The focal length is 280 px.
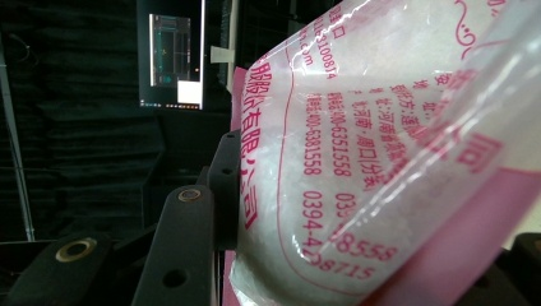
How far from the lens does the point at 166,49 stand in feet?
6.31

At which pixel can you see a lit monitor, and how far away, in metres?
[177,60], 1.947 metres

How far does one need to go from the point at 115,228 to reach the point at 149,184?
3.853 ft

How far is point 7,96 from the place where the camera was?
2177 mm

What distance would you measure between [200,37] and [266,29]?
0.57 m

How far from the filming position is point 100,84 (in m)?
2.27

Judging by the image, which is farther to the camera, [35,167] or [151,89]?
[35,167]

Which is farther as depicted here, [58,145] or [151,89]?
[58,145]

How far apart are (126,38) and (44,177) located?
55.64 inches

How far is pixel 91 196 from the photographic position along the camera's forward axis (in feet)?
8.17

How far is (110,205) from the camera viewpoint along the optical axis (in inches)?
99.59

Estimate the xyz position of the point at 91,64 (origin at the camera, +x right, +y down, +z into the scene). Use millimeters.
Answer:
(-1451, -720, 2224)

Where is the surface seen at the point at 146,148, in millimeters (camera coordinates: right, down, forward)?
(-1099, -42, 2441)

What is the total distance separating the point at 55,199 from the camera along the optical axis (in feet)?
8.06

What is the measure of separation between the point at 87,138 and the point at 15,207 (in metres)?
0.91

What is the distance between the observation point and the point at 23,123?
2.26m

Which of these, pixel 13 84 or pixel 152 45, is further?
pixel 13 84

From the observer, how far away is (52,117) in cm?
228.3
